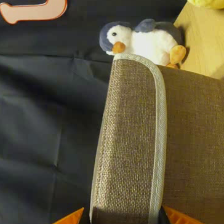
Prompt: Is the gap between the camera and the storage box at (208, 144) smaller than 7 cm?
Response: no

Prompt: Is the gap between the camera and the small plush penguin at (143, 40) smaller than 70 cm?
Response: yes

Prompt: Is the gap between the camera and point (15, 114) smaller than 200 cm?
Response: yes

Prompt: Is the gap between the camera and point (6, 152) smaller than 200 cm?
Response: yes

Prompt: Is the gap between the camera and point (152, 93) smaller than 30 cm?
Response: yes

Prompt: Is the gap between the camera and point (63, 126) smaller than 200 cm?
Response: yes

